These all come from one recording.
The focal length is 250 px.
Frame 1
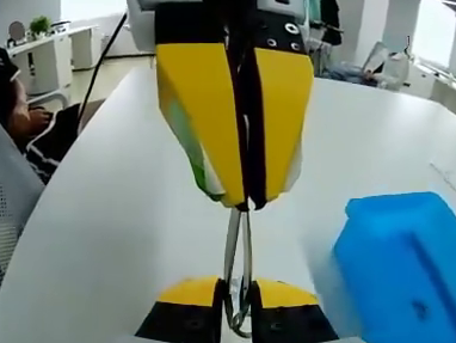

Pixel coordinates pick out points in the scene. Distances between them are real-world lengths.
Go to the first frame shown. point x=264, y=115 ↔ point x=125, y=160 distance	256 millimeters
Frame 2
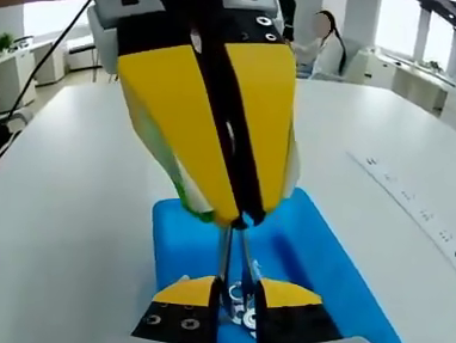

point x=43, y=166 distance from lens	289 millimeters
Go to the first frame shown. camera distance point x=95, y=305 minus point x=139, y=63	-3408 millimeters
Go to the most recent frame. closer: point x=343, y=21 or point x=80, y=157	point x=80, y=157
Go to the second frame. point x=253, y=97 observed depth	60 millimeters
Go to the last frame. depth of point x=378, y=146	404 millimeters
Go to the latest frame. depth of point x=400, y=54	3950 millimeters
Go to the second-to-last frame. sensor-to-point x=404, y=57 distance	1614 millimeters
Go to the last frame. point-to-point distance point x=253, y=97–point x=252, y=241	179 millimeters
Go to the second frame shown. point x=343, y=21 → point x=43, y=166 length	4165 millimeters
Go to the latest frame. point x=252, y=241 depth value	219 millimeters
